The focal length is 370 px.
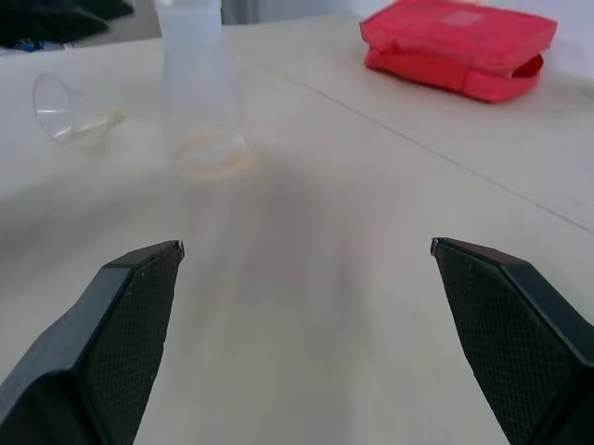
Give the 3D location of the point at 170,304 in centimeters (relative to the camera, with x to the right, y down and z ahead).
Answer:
(-3.0, 2.1, 9.2)

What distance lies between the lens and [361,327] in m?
0.207

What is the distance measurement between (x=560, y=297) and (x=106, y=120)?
1.446ft

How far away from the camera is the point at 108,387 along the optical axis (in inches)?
2.37

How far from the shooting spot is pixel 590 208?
0.314 meters

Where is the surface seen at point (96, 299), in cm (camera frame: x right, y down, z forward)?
(-3.5, 1.4, 6.5)

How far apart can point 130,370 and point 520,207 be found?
1.103ft

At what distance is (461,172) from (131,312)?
0.351m

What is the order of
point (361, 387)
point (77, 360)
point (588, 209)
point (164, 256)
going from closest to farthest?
point (77, 360)
point (164, 256)
point (361, 387)
point (588, 209)

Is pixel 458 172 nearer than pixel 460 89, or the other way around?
pixel 458 172

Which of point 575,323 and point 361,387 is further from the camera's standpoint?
point 361,387

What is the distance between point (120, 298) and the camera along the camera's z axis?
0.216 ft

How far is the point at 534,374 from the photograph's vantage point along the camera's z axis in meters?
0.063

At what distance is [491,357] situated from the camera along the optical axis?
7.4cm

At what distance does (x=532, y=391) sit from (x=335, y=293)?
166mm

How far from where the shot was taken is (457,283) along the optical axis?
3.51 inches

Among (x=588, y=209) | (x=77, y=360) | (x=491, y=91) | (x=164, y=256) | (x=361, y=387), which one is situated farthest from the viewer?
(x=491, y=91)

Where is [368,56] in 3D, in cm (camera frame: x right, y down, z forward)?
(12.4, -26.0, 57.9)

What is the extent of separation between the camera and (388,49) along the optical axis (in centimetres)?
54.4

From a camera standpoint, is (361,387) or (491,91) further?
(491,91)

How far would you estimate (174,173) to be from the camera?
0.334 metres
